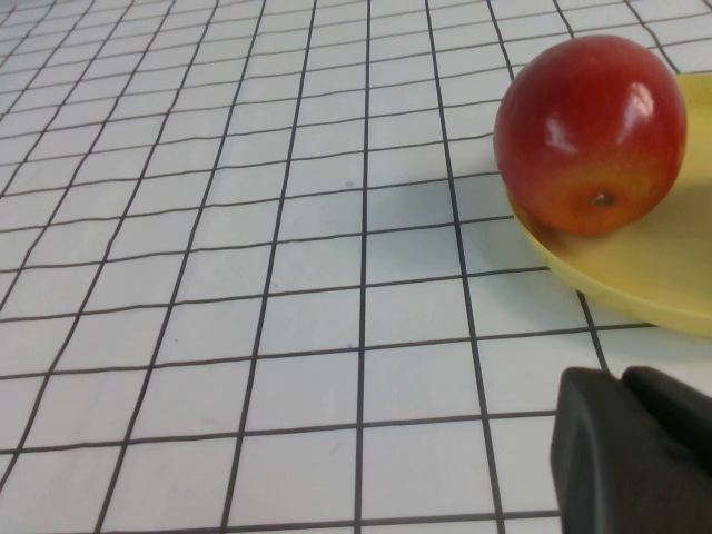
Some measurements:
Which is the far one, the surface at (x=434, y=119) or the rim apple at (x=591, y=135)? The farther one is the surface at (x=434, y=119).
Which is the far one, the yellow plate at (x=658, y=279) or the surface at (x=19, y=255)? The farther one is the surface at (x=19, y=255).
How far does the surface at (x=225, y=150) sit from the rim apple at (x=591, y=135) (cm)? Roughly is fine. approx 25 centimeters
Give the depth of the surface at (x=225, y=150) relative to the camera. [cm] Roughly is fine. I'd estimate 44 centimeters.
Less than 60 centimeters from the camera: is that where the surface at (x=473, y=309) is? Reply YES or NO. YES
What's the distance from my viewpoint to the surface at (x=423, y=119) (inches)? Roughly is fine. Maybe 17 inches.
